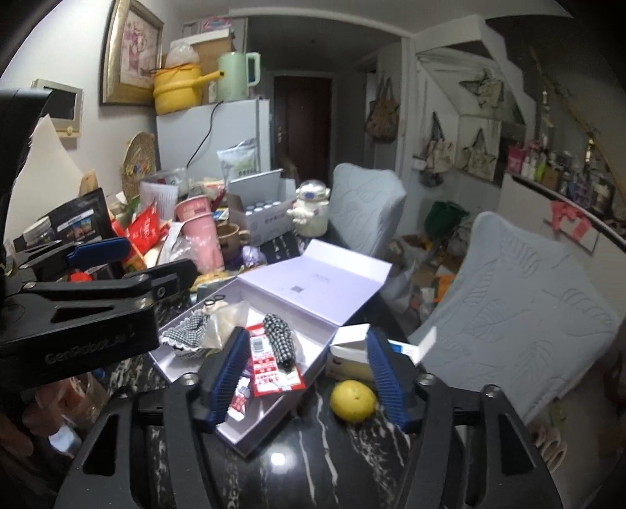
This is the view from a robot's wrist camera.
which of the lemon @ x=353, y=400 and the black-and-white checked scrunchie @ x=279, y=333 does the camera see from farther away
The black-and-white checked scrunchie
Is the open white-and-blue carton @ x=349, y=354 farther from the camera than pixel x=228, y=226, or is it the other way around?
Pixel x=228, y=226
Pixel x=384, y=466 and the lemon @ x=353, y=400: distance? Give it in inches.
~4.1 inches
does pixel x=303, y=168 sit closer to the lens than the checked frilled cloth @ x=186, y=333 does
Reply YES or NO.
NO
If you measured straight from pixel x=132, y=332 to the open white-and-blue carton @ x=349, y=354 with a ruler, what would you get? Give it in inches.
~10.4 inches
